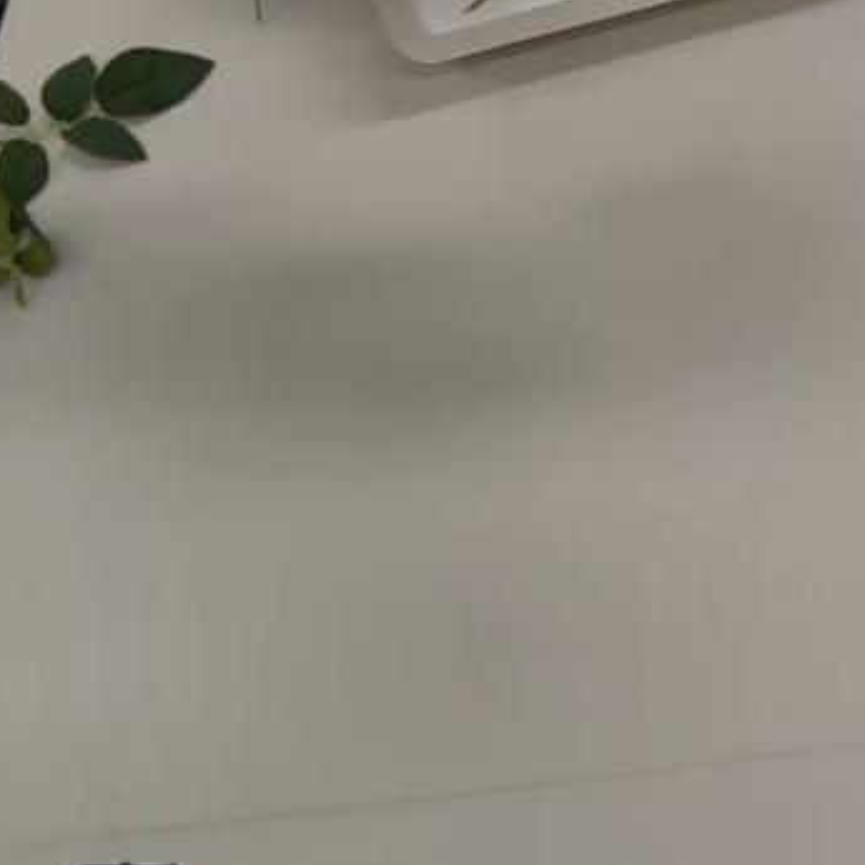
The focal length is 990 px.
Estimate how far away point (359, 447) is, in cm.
48.2
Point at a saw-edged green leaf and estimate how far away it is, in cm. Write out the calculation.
Pixel: (144, 81)
Opposite edges: (99, 82), (201, 82)
Apparent span = 201 − 99 = 102 px
Actual span ≈ 6.4 cm
Distance from the camera = focal length × actual span / apparent span = 990 × 6.4 / 102 = 62.1 cm
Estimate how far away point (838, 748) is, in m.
0.39
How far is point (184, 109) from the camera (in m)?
0.62
